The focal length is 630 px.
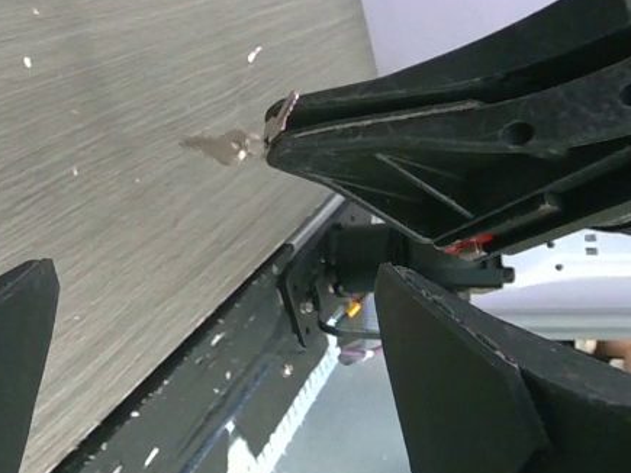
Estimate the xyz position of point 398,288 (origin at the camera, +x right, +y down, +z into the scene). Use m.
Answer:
(0.016, 0.010, 0.133)

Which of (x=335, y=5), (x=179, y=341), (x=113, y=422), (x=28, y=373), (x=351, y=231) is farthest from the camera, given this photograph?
(x=335, y=5)

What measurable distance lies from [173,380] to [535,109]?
0.897ft

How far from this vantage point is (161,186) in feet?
1.278

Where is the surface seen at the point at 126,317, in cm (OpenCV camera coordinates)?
(-10.9, 4.7, 35.4)

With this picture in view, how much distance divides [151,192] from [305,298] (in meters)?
0.196

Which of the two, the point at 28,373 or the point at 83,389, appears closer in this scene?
the point at 28,373

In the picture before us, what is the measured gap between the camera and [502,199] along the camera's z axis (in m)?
0.230

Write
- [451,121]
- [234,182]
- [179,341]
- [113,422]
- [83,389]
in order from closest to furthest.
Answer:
[451,121]
[83,389]
[113,422]
[179,341]
[234,182]

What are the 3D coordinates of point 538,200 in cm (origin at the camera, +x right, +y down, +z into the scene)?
(7.4, -1.2, 22.3)

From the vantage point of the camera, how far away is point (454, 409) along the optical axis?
0.103 meters

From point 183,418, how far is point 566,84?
0.298 m

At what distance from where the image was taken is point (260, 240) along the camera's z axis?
1.616 feet

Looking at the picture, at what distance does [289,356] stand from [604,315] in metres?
0.484

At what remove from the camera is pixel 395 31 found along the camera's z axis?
77.7 centimetres

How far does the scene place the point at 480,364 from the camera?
3.69 inches

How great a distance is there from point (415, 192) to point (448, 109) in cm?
4.4

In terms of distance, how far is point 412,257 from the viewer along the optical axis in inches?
20.88

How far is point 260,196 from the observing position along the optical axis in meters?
0.497

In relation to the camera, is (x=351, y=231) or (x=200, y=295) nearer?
(x=200, y=295)

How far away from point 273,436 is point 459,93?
1.125 feet

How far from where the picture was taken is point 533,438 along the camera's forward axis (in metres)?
0.080

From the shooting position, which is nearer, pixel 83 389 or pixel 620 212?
pixel 620 212
